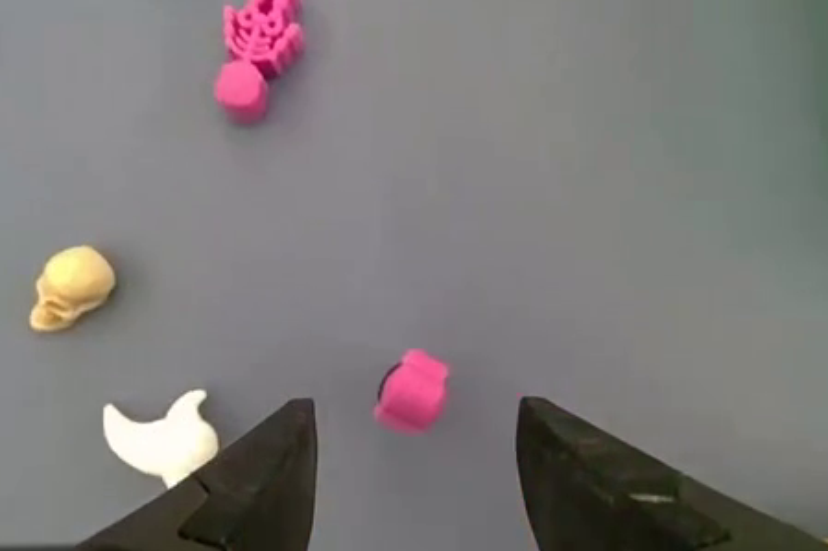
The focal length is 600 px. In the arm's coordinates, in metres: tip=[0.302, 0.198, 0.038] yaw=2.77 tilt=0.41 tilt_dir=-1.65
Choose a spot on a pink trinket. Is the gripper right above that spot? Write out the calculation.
Pink trinket: pixel (412, 393)
Where the gripper would land: (423, 420)
Gap right in the image ≈ -0.002 m
Gap up in the image ≈ 0.006 m
Image right, in the arm's axes = (cos(yaw), sin(yaw)) = (cos(2.77), sin(2.77)) = (-0.932, 0.363)
Image up, in the arm's axes = (-sin(yaw), cos(yaw)) = (-0.363, -0.932)
Move = gap right × image right + gap up × image up = -0.002 × (-0.932, 0.363) + 0.006 × (-0.363, -0.932) = (0.000, -0.006) m
Goal = tip + move = (0.302, 0.198) + (0.000, -0.006) = (0.302, 0.192) m
Length of the move = √(0.000² + (-0.006)²) = 0.006 m
Lined up (within 0.02 m)? 0.006 < 0.02, so yes
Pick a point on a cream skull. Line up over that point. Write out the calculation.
Cream skull: pixel (70, 288)
Where the gripper would land: (423, 420)
Gap right in the image ≈ -0.085 m
Gap up in the image ≈ 0.028 m
Image right, in the arm's axes = (cos(yaw), sin(yaw)) = (cos(2.77), sin(2.77)) = (-0.932, 0.363)
Image up, in the arm's axes = (-sin(yaw), cos(yaw)) = (-0.363, -0.932)
Move = gap right × image right + gap up × image up = -0.085 × (-0.932, 0.363) + 0.028 × (-0.363, -0.932) = (0.069, -0.057) m
Goal = tip + move = (0.302, 0.198) + (0.069, -0.057) = (0.371, 0.141) m
Length of the move = √(0.069² + (-0.057)²) = 0.089 m
Lined up before moving (within 0.02 m)? 0.089 ≥ 0.02, so no
